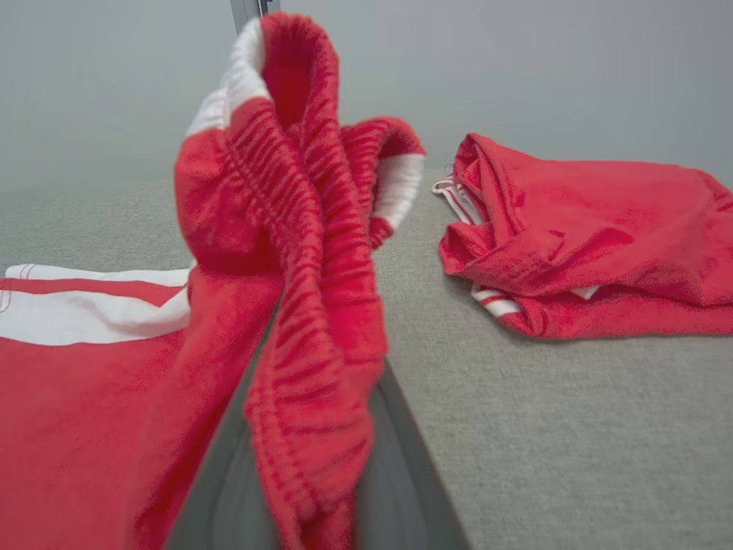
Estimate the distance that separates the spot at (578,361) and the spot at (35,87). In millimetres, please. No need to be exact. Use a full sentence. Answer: From the spot at (578,361) to the spot at (35,87) it is 806 millimetres.
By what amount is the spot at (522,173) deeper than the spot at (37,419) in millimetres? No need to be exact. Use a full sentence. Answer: The depth gap between the spot at (37,419) and the farther spot at (522,173) is 109 millimetres.
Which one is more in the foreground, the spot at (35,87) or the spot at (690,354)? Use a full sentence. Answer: Of the spot at (35,87) and the spot at (690,354), nearest the camera position is the spot at (690,354).
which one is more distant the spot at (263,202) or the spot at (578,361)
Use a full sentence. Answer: In this photo, of the spot at (263,202) and the spot at (578,361), the more distant one is the spot at (578,361).
